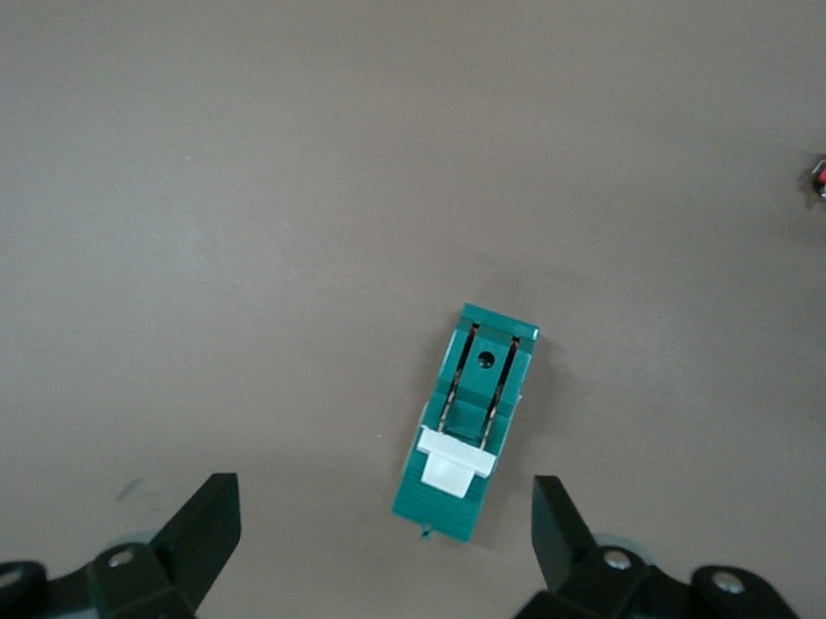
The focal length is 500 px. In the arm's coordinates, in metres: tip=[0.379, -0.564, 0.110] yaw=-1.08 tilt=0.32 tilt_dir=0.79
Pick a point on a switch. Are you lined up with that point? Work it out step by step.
Switch: at (471, 427)
Going straight down, the gripper lands at: (416, 476)
Gap right in the picture ≈ 0.030 m
Gap up in the picture ≈ 0.024 m
Picture right, in the arm's axes = (cos(yaw), sin(yaw)) = (cos(-1.08), sin(-1.08)) = (0.471, -0.882)
Picture up, in the arm's axes = (-sin(yaw), cos(yaw)) = (0.882, 0.471)
Move = gap right · picture right + gap up · picture up = 0.030 · (0.471, -0.882) + 0.024 · (0.882, 0.471) = (0.035, -0.015) m
Target = tip + move = (0.379, -0.564) + (0.035, -0.015) = (0.414, -0.579) m
Length of the move = √(0.035² + (-0.015)²) = 0.038 m
Lined up (within 0.02 m)? 0.038 ≥ 0.02, so no
